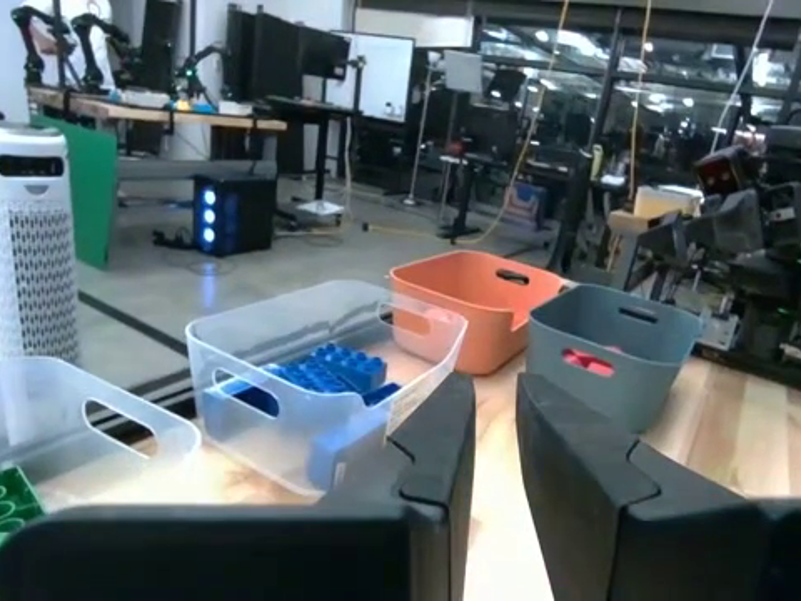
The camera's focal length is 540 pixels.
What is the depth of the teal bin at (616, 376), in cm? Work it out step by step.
Actual size ≈ 14.6 cm
Edges: (534, 310), (674, 378)
Size in pixels = √((674 - 534)² + (378 - 310)²) = 156 px
Distance = focal length · actual size / size in pixels = 540 · 14.6 / 156 = 50.5 cm
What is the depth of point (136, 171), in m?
2.527
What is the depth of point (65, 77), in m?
2.483
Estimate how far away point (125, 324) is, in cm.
210.7
